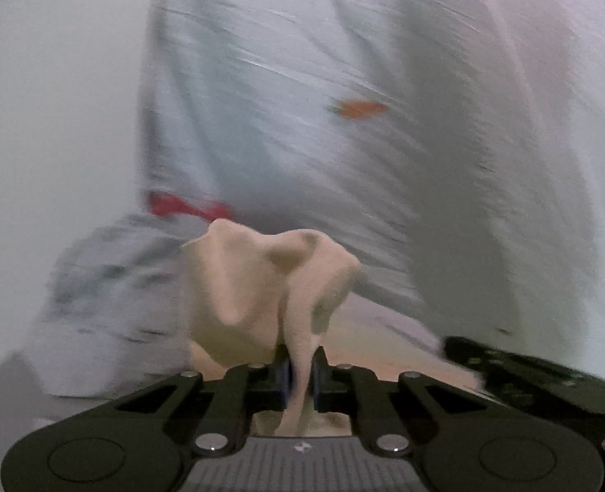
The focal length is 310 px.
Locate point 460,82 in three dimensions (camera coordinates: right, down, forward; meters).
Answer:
(0.176, -0.191, 0.276)

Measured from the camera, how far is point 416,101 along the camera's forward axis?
0.319 metres

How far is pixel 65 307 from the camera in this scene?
27.6cm

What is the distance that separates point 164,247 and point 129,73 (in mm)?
239

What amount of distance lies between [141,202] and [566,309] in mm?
630

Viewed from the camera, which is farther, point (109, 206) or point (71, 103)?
point (109, 206)

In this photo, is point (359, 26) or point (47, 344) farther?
point (359, 26)

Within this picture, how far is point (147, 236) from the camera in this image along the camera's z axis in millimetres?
352

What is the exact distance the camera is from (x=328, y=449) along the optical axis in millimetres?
54

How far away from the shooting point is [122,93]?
305mm

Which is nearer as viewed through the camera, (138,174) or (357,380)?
(357,380)

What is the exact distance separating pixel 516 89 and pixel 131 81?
46.4 centimetres

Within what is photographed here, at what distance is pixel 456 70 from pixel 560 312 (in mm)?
342

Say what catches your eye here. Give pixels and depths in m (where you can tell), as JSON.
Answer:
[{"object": "cream garment", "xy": [253, 281]}, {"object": "red checked cloth", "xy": [183, 205], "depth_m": 0.492}]

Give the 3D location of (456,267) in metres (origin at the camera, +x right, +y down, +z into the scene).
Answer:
(0.210, 0.025, 0.376)

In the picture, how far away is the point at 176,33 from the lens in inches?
13.07

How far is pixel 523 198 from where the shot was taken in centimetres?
28.7

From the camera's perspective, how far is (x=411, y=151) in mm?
353
